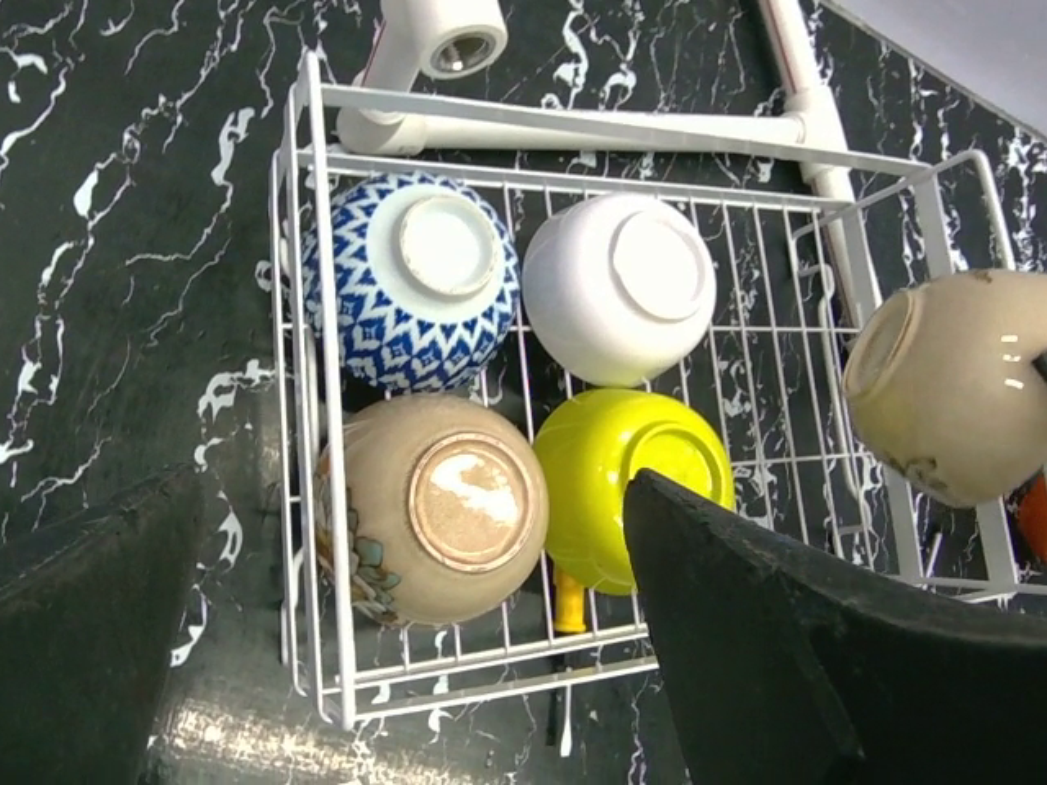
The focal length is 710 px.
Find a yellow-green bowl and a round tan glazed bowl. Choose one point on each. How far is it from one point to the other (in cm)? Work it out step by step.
Yellow-green bowl: at (615, 432), depth: about 34.6 cm
Round tan glazed bowl: at (957, 417), depth: about 30.0 cm
Difference in the image plane: about 13.6 cm
Depth difference = 34.6 - 30.0 = 4.6 cm
Total distance = sqrt(difference in the image plane^2 + depth difference^2) = sqrt(13.6^2 + 4.6^2) = 14.4 cm
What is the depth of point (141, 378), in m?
0.361
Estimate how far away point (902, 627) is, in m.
0.066
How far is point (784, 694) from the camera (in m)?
0.084
